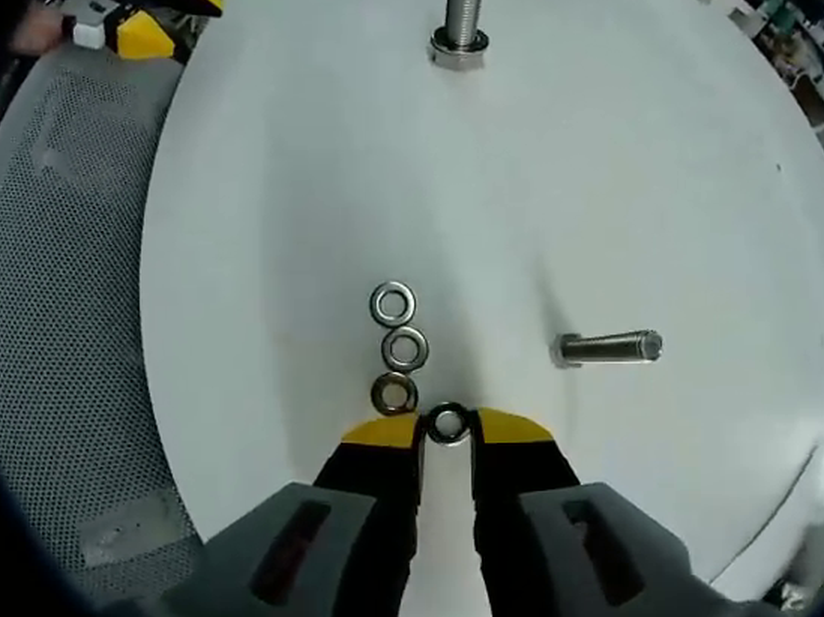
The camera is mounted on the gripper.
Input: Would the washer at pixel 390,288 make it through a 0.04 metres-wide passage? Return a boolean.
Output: True
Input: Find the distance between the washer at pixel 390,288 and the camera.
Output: 137 millimetres.
